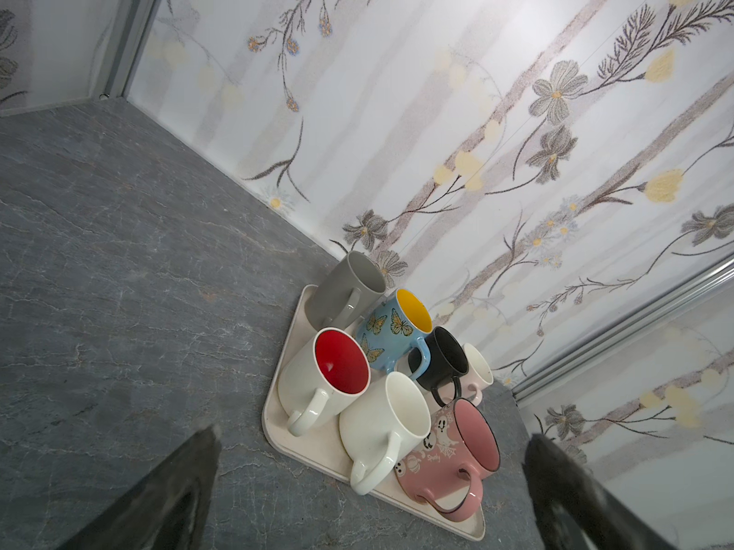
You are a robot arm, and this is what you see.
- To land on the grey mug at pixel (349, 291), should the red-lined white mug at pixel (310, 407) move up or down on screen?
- up
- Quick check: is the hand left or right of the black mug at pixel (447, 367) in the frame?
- left
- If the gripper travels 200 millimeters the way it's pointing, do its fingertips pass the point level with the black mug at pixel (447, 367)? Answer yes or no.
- no
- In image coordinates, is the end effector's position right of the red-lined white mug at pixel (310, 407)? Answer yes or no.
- yes
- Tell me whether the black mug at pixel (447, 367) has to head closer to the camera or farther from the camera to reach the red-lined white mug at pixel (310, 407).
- closer
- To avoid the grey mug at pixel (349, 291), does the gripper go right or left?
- right
